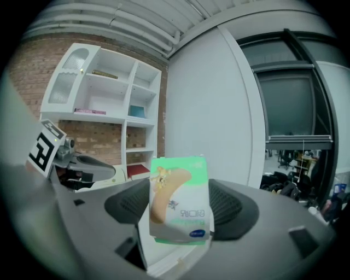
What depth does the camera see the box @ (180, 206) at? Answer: 73 mm
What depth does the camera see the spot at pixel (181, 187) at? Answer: 82 mm
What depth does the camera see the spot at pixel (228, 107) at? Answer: 597 mm
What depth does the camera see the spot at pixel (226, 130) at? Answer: 614 mm
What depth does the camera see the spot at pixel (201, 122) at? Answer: 785 mm
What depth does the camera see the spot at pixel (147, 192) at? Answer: 84 mm
